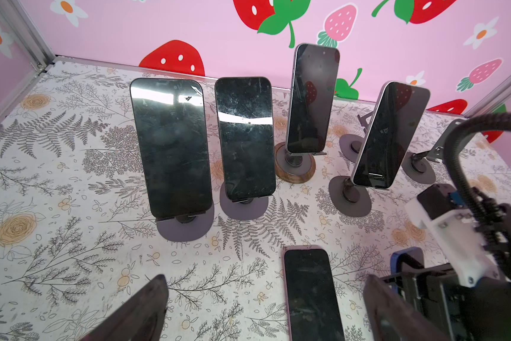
Depth aside, aligning with the phone seen at (315, 68) needs a move of 74 millimetres to the right and 82 millimetres up.
Ignoring sideways offset, the grey stand seen at (248, 210) is ahead of the fingertips along the tool axis by 208 millimetres.
Along the tool axis, the phone seen at (315, 68) sits beyond the tool tip by 258 millimetres.
The side-to-side move that centers the gripper on the grey stand seen at (248, 210) is 27 millimetres to the left.
